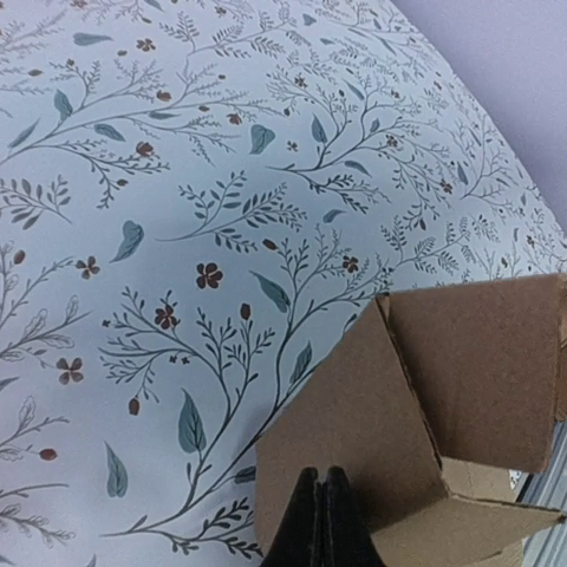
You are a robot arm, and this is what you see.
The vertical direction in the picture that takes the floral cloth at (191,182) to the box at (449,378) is down.
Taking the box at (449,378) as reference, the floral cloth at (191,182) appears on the left side in the photo.
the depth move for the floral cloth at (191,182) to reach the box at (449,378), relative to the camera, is closer
